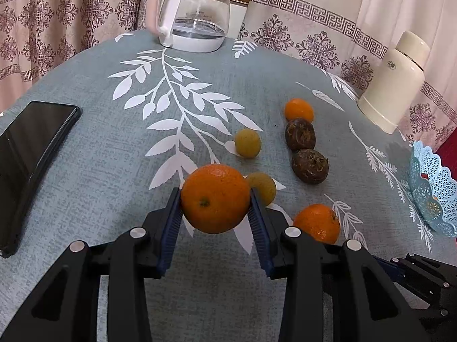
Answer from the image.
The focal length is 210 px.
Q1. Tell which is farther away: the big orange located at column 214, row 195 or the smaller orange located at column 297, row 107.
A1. smaller orange

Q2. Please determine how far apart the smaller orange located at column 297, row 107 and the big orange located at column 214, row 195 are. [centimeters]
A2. 20.0

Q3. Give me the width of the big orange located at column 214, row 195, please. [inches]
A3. 1.4

